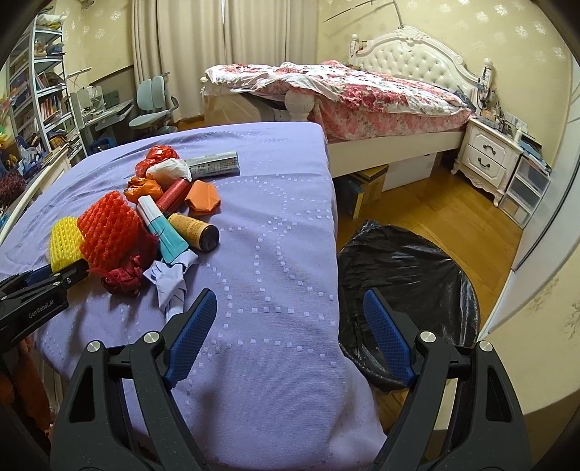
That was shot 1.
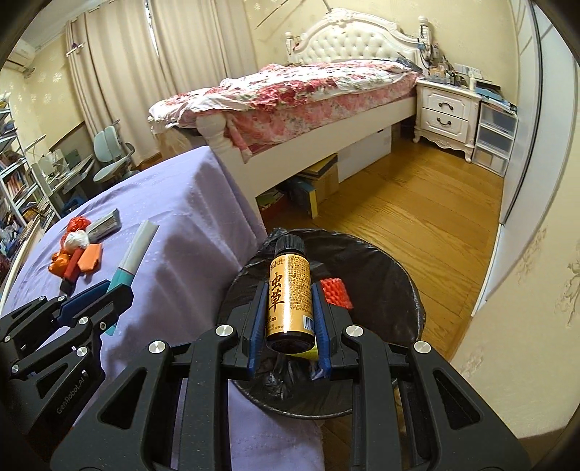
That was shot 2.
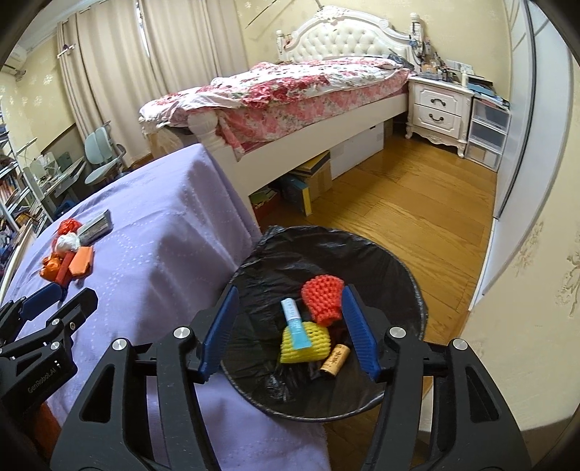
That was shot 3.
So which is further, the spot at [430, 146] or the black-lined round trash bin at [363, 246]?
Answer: the spot at [430, 146]
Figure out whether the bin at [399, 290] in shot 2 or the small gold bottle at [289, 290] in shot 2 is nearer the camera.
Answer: the small gold bottle
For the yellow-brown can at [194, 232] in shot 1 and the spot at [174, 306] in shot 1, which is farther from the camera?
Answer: the yellow-brown can at [194, 232] in shot 1
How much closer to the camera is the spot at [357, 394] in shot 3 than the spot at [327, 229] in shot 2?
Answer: 0.838 m
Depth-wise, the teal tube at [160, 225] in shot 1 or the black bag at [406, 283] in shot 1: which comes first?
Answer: the teal tube
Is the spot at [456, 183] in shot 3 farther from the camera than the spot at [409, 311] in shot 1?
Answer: yes
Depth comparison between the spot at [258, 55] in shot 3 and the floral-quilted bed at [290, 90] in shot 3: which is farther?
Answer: the spot at [258, 55] in shot 3
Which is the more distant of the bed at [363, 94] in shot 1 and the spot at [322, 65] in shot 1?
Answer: the spot at [322, 65] in shot 1
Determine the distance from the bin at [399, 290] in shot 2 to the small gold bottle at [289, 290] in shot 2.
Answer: 0.224 m
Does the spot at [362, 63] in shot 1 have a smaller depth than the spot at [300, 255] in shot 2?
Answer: no
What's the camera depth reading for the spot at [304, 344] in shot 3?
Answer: 0.261 m
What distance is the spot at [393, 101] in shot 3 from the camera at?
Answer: 1.269 m
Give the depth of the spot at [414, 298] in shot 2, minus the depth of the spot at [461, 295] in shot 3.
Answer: -0.401 m
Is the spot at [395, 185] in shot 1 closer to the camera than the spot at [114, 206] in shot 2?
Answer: no
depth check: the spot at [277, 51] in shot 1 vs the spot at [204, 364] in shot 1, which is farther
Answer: the spot at [277, 51] in shot 1
